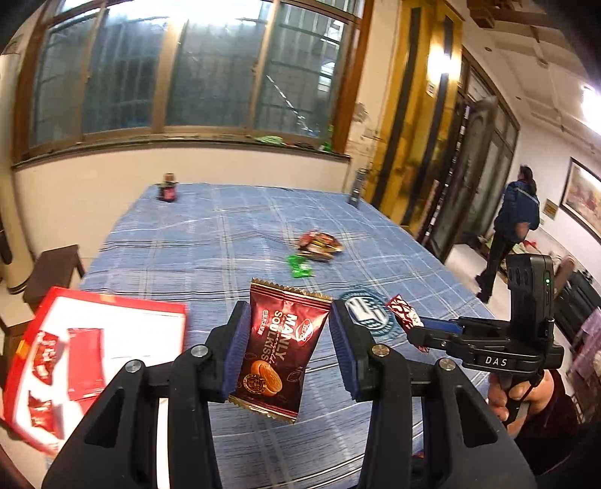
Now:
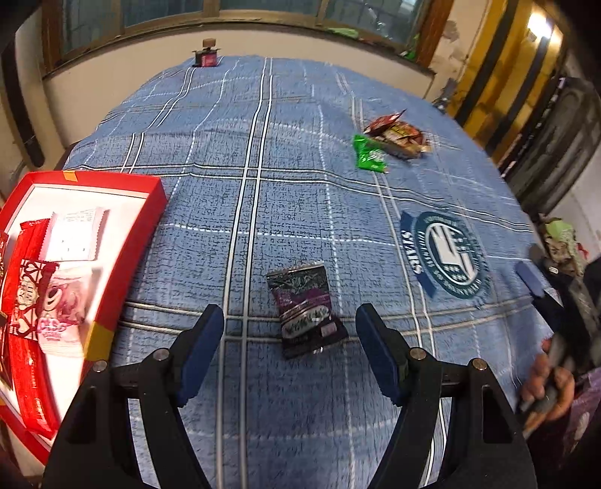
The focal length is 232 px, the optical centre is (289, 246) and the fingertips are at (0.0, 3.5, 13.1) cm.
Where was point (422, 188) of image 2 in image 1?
[340, 278]
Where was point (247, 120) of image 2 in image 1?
[218, 258]
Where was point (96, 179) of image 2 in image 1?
[133, 303]
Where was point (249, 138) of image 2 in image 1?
[222, 271]
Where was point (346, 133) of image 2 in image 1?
[283, 255]
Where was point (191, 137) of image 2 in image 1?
[184, 273]
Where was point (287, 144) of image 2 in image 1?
[247, 272]
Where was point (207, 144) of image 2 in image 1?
[197, 278]
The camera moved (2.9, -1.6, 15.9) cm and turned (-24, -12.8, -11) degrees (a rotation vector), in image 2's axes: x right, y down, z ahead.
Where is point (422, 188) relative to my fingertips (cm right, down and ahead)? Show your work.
Same point in image 1: (340, 278)
Lens distortion: too large to triangulate
Depth by eye ≈ 27.8 cm
Right of the camera ≈ 18.6 cm
Down from the camera ≈ -8.1 cm
From the fingertips = (right, down, depth) - fingertips = (18.6, -8.1, 27.8) - (0.0, 3.5, 13.1) = (18.6, -11.6, 14.7) cm
Is that point where the fingertips would close? no
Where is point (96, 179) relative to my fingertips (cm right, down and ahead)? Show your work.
Same point in image 1: (133, 303)
Lens distortion: too large to triangulate
Depth by eye ≈ 16.1 cm
Right of the camera ≈ -18.9 cm
Down from the camera ≈ -6.5 cm
From the fingertips = (right, down, depth) - fingertips = (-18.9, -6.5, 16.1) - (0.0, 3.5, 13.1) = (-18.9, -10.0, 3.0) cm
Is that point where the fingertips would close? no
